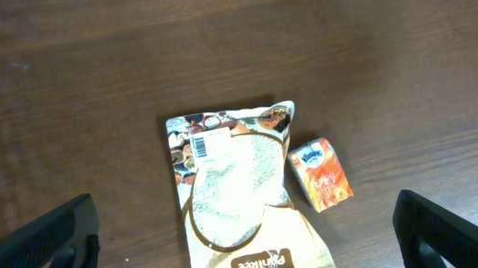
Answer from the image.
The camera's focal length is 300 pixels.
### Considering the gripper fingers open to 2 cm, is the orange-and-white packet at column 314, row 160 narrow enough to fit between them?
A: Yes
B: No
B

### Compared with the barcode label at column 211, row 142, is the orange-and-white packet at column 314, row 160 on the right or the left in the picture?
A: left
B: right
B

### Is the barcode label at column 211, row 142 less wide than 8 cm?
A: Yes
B: No
A

### which way does the orange-and-white packet at column 314, row 160 move in the image to get to the snack bag at column 248, row 231, up or down?
A: down
B: up
A

